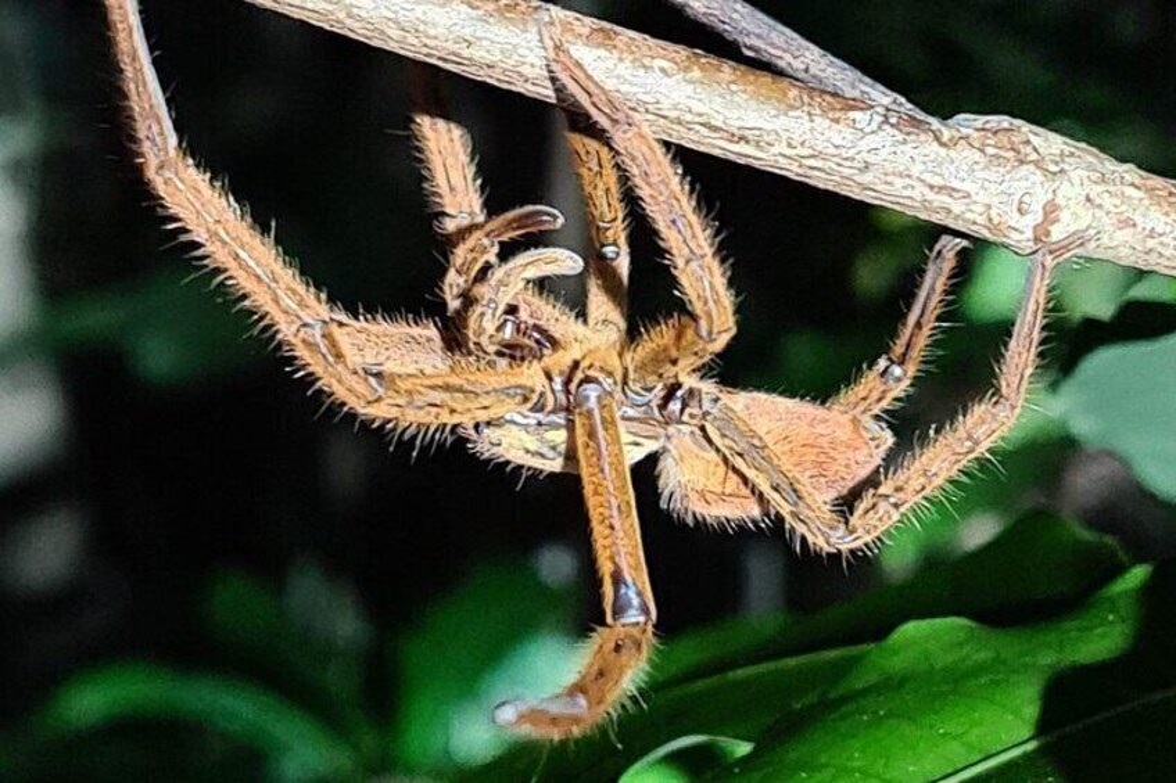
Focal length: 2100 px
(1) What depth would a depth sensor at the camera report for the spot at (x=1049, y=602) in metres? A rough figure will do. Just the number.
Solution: 0.15
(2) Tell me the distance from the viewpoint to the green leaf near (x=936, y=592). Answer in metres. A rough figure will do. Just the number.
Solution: 0.16
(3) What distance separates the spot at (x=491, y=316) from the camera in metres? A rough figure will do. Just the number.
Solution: 0.14
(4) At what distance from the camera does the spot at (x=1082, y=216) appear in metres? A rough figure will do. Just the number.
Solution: 0.13
